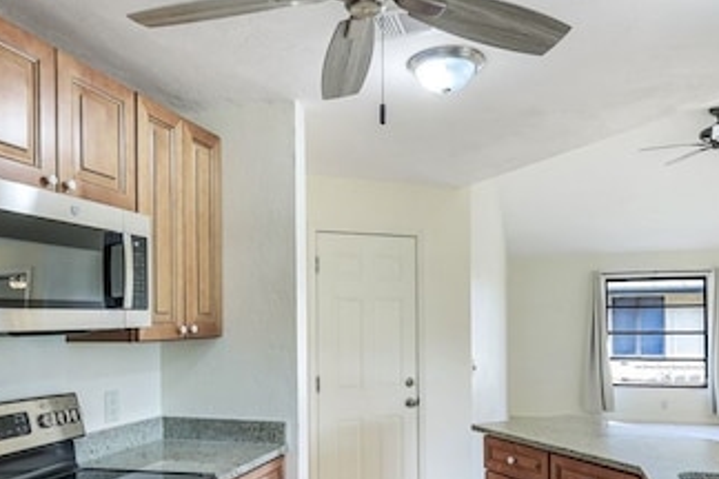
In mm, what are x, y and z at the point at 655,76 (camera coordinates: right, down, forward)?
(1132, -602, 2509)

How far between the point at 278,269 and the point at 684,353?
22.4 feet

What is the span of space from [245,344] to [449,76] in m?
1.37

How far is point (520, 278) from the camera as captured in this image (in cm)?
808

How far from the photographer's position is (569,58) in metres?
2.35

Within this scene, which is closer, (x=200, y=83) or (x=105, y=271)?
(x=105, y=271)

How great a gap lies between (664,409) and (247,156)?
695 cm

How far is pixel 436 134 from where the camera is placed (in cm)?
323

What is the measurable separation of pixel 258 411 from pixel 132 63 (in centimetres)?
147

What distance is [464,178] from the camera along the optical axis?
418 cm

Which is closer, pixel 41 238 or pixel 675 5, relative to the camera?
pixel 41 238

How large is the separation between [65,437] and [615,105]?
8.54 ft

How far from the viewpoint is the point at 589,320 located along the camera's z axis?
25.5 ft

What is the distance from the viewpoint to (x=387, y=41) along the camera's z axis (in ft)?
7.30

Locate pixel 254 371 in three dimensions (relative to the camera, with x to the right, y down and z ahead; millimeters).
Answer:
(-467, 589, 2610)

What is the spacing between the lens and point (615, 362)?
7.80m

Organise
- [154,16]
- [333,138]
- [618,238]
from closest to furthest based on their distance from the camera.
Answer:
[154,16], [333,138], [618,238]

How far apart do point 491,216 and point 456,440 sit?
187 cm

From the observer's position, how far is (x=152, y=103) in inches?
92.4

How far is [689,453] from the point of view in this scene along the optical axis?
231cm

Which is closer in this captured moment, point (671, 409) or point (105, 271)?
point (105, 271)

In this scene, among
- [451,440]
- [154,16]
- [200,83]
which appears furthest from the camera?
[451,440]

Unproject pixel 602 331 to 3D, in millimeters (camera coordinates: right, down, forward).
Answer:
(3024, 1195, 7657)
